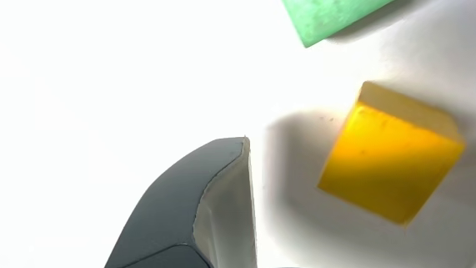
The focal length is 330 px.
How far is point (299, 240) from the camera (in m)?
0.203
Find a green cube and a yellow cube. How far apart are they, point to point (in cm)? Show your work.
Green cube: at (325, 1), depth ≈ 10.5 cm
Yellow cube: at (397, 147), depth ≈ 11.9 cm
Difference in the image plane ≈ 5.5 cm
Depth difference = 11.9 − 10.5 = 1.4 cm
Straight-line distance = √(difference in the image plane² + depth difference²) = √(5.5² + 1.4²) = 5.7 cm
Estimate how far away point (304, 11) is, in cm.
10.9
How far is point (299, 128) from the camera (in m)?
0.171
